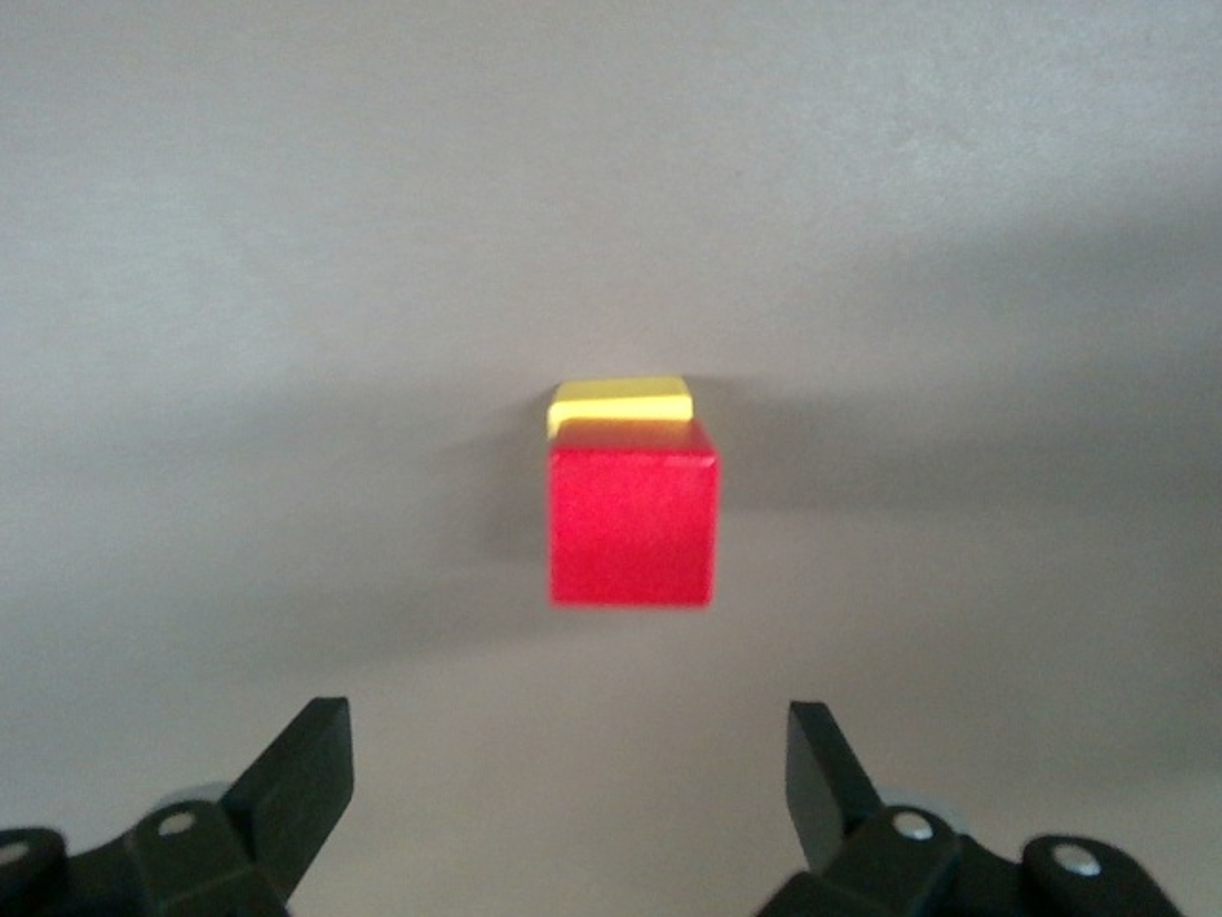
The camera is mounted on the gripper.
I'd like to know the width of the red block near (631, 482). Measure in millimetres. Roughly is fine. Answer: 48 millimetres
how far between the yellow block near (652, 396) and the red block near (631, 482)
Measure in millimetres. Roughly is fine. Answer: 59 millimetres
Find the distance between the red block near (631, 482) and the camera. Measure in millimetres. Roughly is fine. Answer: 213 millimetres
